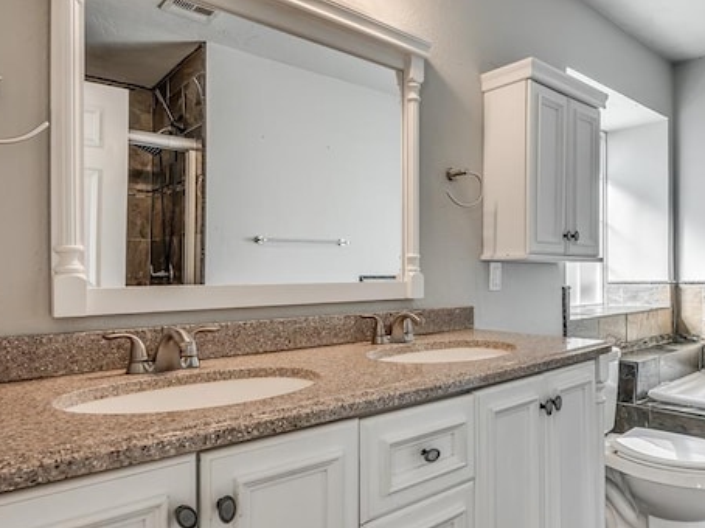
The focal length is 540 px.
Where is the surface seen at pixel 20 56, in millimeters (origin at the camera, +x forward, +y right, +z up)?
(1183, -681, 429)

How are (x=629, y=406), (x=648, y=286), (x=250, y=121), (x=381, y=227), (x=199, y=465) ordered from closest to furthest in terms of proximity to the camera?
(x=199, y=465), (x=250, y=121), (x=381, y=227), (x=629, y=406), (x=648, y=286)

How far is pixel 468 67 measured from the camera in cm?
207

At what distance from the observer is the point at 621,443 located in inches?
81.7

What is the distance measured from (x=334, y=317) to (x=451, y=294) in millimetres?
552

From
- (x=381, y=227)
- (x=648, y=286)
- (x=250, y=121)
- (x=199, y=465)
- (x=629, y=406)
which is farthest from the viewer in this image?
(x=648, y=286)

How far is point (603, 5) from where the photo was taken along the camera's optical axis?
2.67 m

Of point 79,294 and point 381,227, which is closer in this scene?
point 79,294

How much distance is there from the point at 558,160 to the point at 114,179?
1.56 m

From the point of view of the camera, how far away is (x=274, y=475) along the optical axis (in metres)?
0.86

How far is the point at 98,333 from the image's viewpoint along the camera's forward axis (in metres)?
1.22

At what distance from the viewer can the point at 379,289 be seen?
1.76 metres

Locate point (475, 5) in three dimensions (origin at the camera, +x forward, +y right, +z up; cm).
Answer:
(212, 50, 103)

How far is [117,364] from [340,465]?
1.96ft

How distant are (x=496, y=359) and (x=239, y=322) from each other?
675mm

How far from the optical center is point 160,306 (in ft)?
4.36

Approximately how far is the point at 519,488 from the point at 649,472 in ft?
3.10

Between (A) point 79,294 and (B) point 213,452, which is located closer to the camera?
(B) point 213,452

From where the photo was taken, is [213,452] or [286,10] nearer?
[213,452]

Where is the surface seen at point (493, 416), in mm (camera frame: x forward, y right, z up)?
(1216, 329, -356)

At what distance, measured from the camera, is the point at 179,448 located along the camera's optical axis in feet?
2.54

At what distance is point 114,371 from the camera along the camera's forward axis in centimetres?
122

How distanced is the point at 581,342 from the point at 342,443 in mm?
1000
